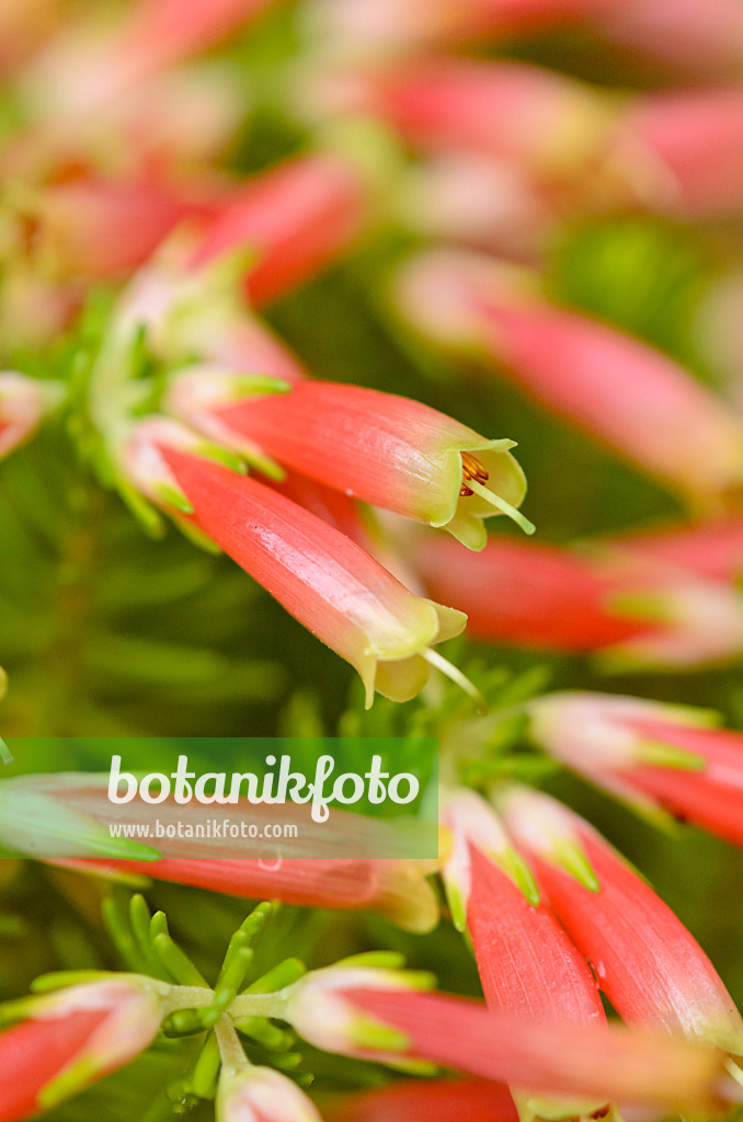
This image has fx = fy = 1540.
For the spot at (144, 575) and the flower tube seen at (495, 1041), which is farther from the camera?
the spot at (144, 575)
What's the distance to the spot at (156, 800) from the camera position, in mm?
about 90 millimetres
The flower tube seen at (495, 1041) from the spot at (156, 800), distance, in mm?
about 24 millimetres
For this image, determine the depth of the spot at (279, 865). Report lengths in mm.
about 90 millimetres
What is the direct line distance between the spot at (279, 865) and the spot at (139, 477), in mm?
about 26 millimetres
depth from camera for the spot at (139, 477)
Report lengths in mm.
about 98 millimetres
